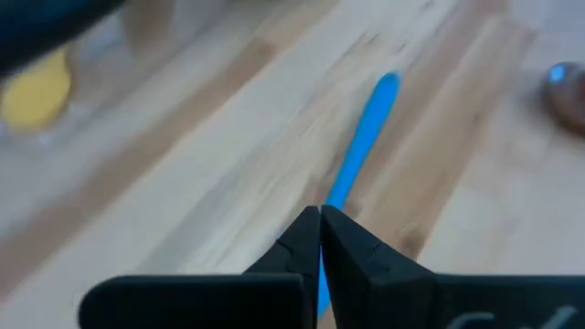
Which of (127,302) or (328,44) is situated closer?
(127,302)

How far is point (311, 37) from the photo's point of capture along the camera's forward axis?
0.272 meters

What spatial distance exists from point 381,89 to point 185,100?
15.8cm

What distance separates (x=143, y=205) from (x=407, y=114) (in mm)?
205

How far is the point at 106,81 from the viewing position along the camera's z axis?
0.787 feet

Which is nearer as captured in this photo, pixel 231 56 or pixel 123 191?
pixel 123 191

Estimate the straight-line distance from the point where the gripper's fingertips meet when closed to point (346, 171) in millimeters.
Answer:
103

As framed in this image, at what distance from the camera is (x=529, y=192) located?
206mm

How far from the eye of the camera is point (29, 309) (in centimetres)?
16.4

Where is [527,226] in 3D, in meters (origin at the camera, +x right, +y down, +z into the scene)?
(0.155, 0.039, 0.195)

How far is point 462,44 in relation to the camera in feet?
0.900

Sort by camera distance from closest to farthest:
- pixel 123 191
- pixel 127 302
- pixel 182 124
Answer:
pixel 127 302 → pixel 123 191 → pixel 182 124

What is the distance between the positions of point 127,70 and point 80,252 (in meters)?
0.149

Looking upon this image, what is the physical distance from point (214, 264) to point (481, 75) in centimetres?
26.6

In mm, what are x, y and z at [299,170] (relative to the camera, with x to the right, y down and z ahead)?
(4, 2, 209)

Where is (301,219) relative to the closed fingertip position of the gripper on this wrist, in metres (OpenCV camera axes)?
(-0.008, -0.003, -0.019)

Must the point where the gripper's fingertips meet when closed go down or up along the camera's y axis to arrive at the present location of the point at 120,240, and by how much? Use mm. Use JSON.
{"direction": "down", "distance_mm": 27}

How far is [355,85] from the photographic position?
247 millimetres

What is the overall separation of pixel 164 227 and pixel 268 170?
7.7 centimetres

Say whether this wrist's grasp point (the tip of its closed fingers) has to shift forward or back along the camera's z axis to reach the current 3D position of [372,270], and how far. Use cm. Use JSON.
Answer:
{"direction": "back", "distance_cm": 4.8}

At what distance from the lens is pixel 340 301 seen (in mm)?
78

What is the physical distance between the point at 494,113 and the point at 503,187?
0.067 metres

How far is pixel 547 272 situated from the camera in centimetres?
18.1

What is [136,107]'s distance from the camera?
22.9 cm

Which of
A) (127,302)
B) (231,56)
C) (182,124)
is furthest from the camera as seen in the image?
(231,56)

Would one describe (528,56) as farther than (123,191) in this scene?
Yes

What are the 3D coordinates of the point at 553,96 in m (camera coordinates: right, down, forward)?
(0.198, -0.054, 0.224)
